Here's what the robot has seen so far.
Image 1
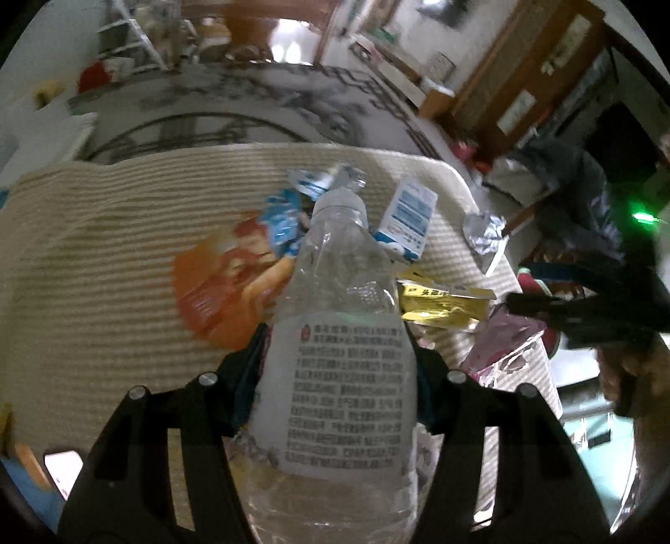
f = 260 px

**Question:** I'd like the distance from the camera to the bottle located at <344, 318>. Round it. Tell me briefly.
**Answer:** The camera is 0.09 m from the bottle located at <344, 318>.

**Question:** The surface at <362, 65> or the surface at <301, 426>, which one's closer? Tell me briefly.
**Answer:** Closer: the surface at <301, 426>

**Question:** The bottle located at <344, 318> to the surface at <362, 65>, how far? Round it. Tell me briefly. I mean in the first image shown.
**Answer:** Close to 3.61 m.

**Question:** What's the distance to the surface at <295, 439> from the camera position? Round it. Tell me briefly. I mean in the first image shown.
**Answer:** It's 0.07 m away.

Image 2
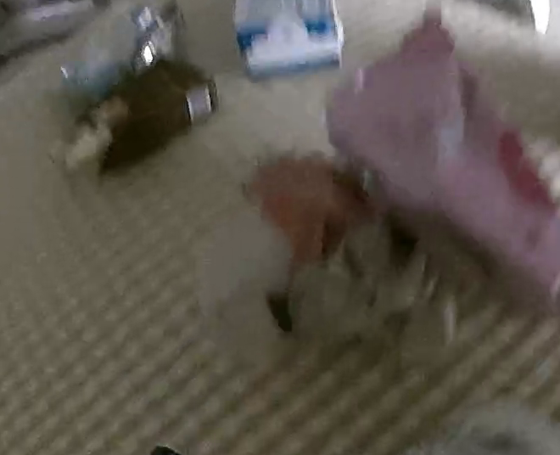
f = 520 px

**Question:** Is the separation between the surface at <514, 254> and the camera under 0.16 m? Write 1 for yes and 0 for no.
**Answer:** 1

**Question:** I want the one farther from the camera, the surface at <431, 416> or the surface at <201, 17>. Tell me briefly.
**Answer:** The surface at <201, 17> is deeper.

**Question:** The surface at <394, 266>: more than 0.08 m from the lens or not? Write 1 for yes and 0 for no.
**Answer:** 1

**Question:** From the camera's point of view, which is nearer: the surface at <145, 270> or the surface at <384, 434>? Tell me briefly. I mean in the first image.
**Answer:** That would be the surface at <384, 434>.

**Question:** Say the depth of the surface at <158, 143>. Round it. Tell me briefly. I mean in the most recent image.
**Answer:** Roughly 0.25 m.

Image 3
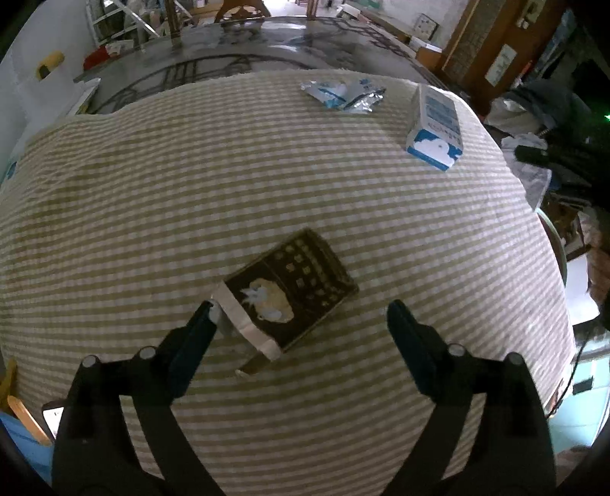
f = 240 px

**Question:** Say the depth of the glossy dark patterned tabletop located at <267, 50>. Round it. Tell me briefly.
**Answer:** Somewhere near 0.27 m.

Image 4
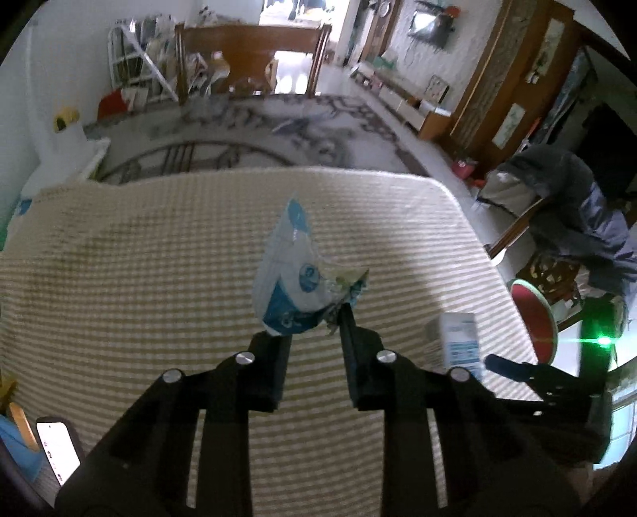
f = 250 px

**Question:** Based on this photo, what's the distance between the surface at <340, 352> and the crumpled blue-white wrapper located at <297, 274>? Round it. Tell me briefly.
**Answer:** Estimated: 0.15 m.

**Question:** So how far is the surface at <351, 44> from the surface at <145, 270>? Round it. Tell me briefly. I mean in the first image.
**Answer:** Close to 4.14 m.

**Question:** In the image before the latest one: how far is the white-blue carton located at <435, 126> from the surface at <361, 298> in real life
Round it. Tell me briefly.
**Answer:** Approximately 0.17 m.

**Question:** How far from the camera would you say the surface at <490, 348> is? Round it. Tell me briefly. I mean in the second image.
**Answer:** That's 0.17 m.

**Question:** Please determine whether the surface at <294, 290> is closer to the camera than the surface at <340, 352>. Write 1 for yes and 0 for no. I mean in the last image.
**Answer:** 1

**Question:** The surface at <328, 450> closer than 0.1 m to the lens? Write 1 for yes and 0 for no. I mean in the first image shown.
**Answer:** 1

